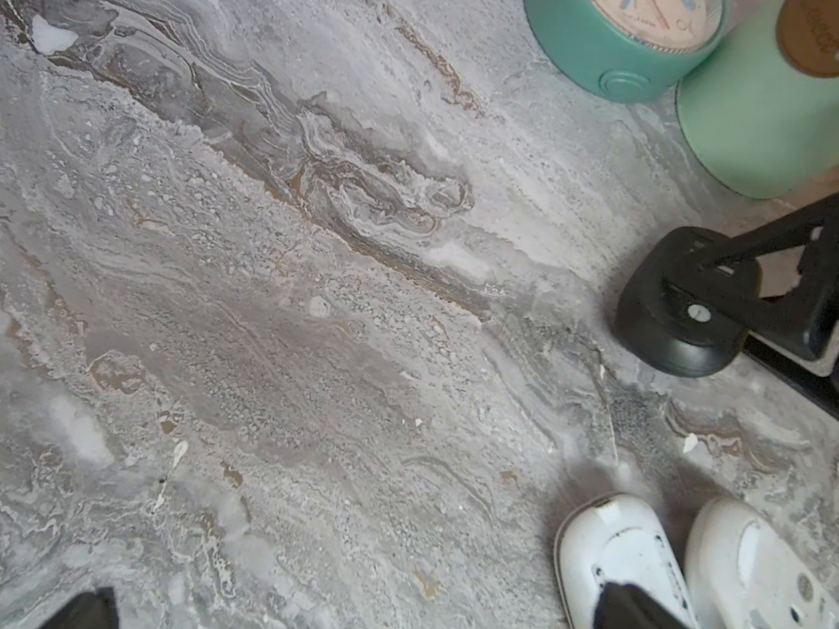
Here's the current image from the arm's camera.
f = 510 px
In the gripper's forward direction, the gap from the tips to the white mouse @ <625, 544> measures 9.3 centimeters.
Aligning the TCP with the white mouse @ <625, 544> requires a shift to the right.
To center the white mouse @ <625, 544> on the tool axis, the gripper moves 11.8 centimeters to the right and 9.4 centimeters down.
